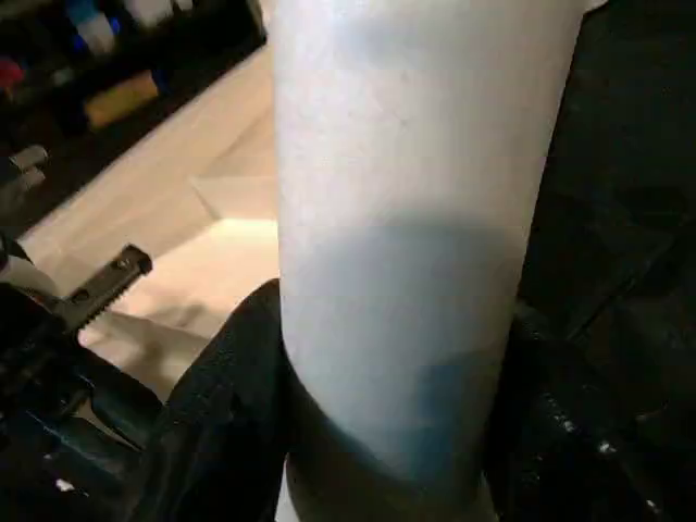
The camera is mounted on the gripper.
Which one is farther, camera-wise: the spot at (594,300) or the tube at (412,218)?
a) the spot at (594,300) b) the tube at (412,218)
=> a
